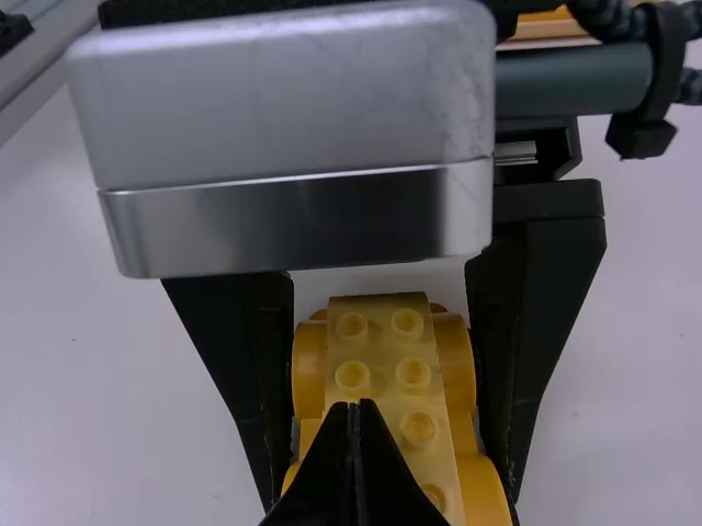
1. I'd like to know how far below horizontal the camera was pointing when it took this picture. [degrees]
46 degrees.
